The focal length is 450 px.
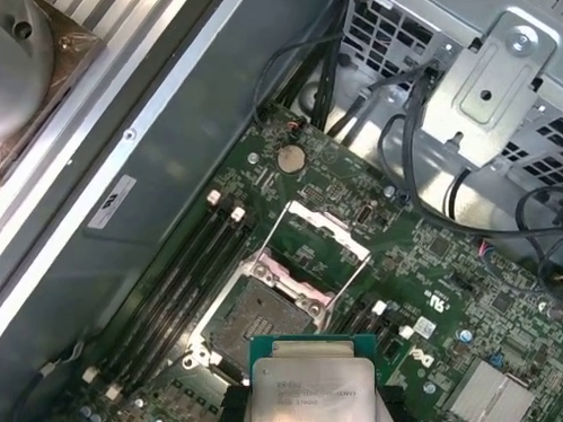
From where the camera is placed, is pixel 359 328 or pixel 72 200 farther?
pixel 359 328

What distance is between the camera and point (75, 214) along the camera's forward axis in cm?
17.6

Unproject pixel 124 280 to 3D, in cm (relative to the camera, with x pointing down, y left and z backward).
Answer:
(4.8, 10.7, -30.5)

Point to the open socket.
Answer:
(260, 318)

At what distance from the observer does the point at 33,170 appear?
1.168 ft

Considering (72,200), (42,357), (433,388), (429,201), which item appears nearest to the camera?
(72,200)

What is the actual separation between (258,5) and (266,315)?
0.196 m

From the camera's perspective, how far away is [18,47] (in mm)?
320

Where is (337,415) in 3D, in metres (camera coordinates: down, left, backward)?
(0.071, -0.019, -0.151)

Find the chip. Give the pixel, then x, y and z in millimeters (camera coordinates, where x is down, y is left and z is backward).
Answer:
(311, 420), at (72, -10, -151)

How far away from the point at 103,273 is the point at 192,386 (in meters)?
0.108

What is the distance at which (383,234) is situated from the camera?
0.319 m

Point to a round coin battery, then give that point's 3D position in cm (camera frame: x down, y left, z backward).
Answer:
(289,158), at (-3.7, -0.6, -32.2)

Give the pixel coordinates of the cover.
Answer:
[328, 228]

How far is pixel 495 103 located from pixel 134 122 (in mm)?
188

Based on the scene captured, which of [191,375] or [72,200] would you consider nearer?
[72,200]

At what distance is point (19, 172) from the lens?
35.7cm

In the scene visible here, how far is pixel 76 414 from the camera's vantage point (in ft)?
1.019

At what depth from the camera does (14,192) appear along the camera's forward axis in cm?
35.5

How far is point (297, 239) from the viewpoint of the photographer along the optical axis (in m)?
0.320

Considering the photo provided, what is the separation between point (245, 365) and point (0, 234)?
22.2 cm
